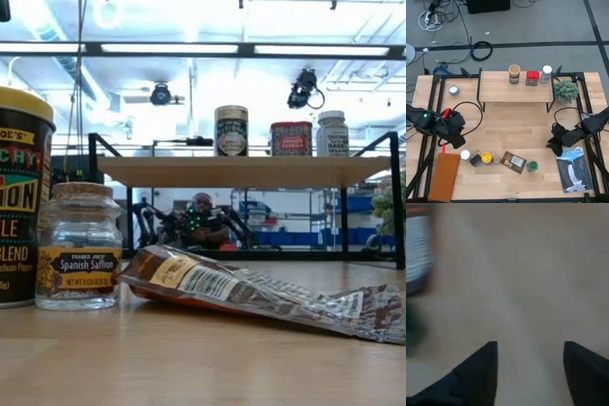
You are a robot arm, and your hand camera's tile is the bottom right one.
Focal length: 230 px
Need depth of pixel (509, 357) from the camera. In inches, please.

Roughly 6.1 inches.

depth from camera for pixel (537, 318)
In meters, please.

About 0.153 meters from the camera.

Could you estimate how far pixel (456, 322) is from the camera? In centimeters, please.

Maybe 18.8 centimeters.

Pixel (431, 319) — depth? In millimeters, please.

204 millimeters or so.

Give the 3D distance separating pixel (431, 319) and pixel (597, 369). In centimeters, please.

Close to 16.3 centimeters.

